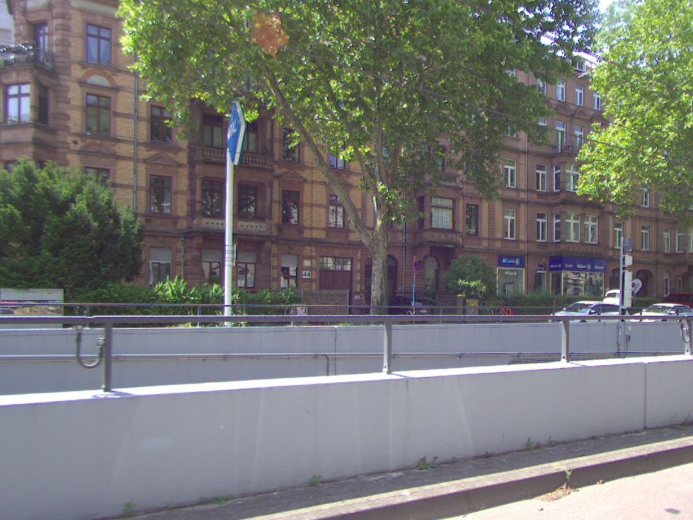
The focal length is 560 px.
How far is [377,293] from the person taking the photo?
72.7 ft

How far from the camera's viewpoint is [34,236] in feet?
75.9

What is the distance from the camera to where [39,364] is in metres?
10.2

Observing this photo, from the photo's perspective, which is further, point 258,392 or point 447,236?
point 447,236

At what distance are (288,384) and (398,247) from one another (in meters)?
25.2

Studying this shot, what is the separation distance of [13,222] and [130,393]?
14.5 m

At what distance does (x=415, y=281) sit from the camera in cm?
3682

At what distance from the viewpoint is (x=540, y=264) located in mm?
42225

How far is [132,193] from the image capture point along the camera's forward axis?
29.9 meters

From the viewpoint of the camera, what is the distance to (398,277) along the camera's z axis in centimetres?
3654

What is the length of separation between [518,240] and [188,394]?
3447 cm

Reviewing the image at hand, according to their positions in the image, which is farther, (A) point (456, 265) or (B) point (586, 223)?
(B) point (586, 223)

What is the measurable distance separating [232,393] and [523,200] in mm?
34579

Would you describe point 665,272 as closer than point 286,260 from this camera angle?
No

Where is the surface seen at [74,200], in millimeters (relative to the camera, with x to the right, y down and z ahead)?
(-10821, -2254, 23432)

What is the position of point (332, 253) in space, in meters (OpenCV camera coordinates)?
(-0.81, -0.37, 34.67)

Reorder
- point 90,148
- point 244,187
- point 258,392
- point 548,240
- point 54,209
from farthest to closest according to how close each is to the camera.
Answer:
point 548,240 → point 244,187 → point 90,148 → point 54,209 → point 258,392

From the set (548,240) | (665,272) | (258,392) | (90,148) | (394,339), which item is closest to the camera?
(258,392)

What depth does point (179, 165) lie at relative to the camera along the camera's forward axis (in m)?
31.0

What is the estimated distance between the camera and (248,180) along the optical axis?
32356 millimetres

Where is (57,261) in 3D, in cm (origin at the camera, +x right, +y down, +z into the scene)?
(-1111, 8, 2260)

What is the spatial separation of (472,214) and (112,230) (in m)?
24.8

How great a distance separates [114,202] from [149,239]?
4.95 metres
